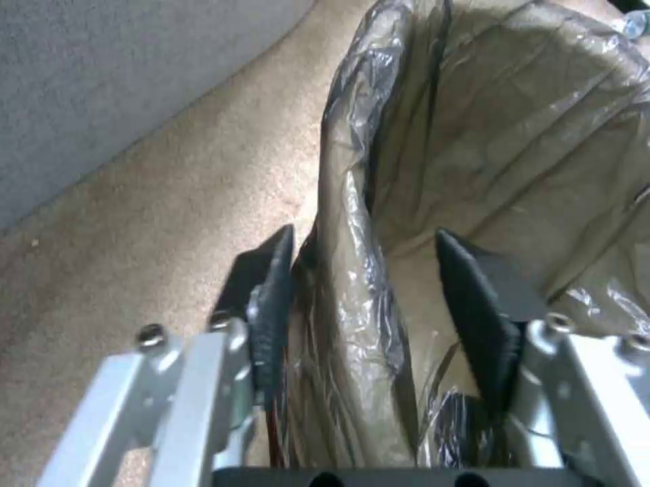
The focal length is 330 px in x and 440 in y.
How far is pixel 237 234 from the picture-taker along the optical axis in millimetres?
313

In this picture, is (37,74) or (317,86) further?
(317,86)

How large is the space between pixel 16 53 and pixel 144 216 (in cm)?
11.5

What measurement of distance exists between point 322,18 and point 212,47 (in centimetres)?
17.7

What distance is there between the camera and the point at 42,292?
243mm

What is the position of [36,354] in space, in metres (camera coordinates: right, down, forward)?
(-0.202, 0.058, 0.229)

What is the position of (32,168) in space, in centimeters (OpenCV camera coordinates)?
(-22.7, -4.5, 25.4)

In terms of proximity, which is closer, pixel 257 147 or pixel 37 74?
pixel 37 74

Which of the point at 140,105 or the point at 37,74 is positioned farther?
the point at 140,105

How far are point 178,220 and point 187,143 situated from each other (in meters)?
0.066

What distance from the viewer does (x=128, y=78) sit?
0.294 m

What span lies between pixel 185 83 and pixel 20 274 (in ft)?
0.642

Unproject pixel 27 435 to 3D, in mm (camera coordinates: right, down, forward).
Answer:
(-193, 93, 213)

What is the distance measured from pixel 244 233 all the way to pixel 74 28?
0.553 ft

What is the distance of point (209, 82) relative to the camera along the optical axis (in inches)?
14.45

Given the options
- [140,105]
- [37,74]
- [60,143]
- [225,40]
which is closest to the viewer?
[37,74]

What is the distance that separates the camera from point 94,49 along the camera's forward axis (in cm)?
25.4

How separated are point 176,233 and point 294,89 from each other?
198 mm

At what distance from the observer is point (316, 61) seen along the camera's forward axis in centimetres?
43.4

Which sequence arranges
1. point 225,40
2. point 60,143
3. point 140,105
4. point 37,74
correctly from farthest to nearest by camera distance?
point 225,40
point 140,105
point 60,143
point 37,74

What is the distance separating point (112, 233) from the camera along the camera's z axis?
27.4 cm

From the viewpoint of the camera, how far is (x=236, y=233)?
1.026ft

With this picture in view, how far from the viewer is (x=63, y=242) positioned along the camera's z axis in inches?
10.21
